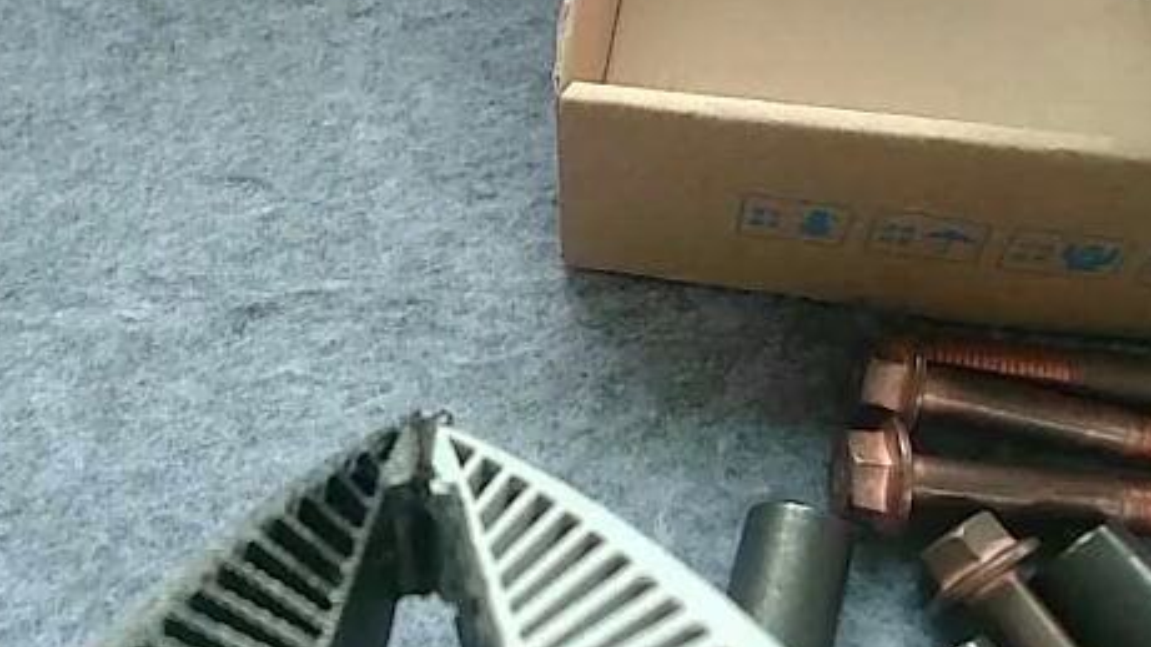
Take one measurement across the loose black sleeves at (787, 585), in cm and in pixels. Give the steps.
True size ~ 1.7 cm
Edges: (730, 574), (843, 597)
Size in the image = sqrt((843 - 730)**2 + (597 - 574)**2) = 115 px
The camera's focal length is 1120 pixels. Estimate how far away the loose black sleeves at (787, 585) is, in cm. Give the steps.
Depth = focal length * true size / size in the image = 1120 * 1.7 / 115 = 16.6 cm
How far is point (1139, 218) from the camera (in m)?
0.179
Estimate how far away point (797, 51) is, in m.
0.255
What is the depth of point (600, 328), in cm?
22.1
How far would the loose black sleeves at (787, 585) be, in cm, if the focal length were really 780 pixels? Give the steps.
Depth = focal length * true size / size in the image = 780 * 1.7 / 115 = 11.5 cm
